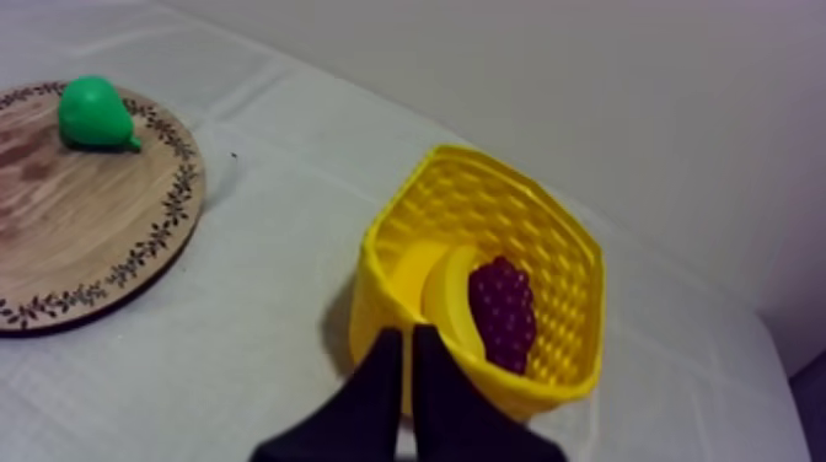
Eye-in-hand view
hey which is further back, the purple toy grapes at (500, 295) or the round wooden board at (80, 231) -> the purple toy grapes
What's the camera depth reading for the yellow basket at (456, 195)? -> 43.9 cm
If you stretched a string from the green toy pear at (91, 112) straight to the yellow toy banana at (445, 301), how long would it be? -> 34.6 cm
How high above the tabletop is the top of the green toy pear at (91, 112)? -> 5.4 cm
